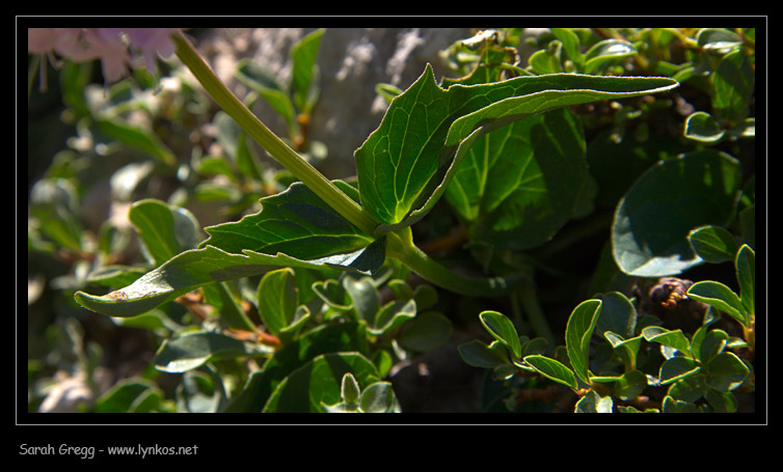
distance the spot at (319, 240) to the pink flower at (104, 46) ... 7.3 centimetres
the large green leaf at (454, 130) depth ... 21.1 centimetres
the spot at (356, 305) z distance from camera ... 25.9 centimetres
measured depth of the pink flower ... 23.6 centimetres
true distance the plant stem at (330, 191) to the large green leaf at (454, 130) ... 3.1 centimetres
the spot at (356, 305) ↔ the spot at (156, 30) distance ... 8.8 centimetres
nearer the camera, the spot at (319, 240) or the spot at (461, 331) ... the spot at (319, 240)
